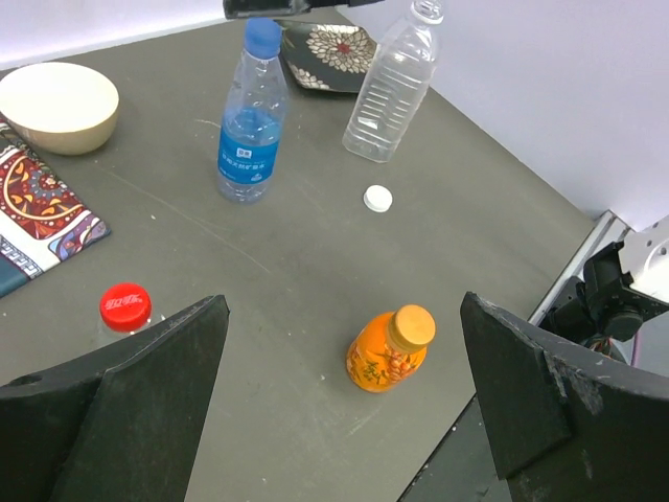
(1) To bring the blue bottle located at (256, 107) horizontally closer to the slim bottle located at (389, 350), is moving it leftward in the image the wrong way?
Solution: Yes
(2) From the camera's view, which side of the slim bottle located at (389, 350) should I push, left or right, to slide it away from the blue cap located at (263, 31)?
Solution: Left
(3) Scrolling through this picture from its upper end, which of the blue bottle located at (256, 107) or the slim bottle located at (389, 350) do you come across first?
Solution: The blue bottle
